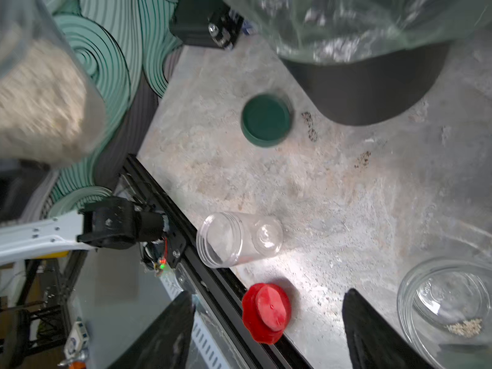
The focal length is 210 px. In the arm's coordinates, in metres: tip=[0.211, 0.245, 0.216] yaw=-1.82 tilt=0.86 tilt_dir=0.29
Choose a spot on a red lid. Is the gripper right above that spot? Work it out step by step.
Red lid: at (265, 301)
Spot straight below the gripper: (348, 260)
Gap right in the picture ≈ -0.121 m
Gap up in the picture ≈ -0.062 m
Picture right, in the arm's axes = (cos(yaw), sin(yaw)) = (cos(-1.82), sin(-1.82)) = (-0.247, -0.969)
Picture up, in the arm's axes = (-sin(yaw), cos(yaw)) = (0.969, -0.247)
Move = gap right × picture right + gap up × picture up = -0.121 × (-0.247, -0.969) + (-0.062) × (0.969, -0.247) = (-0.030, 0.133) m
Goal = tip + move = (0.211, 0.245) + (-0.030, 0.133) = (0.181, 0.378) m
Length of the move = √((-0.030)² + 0.133²) = 0.136 m
Lined up (within 0.02 m)? 0.136 ≥ 0.02, so no
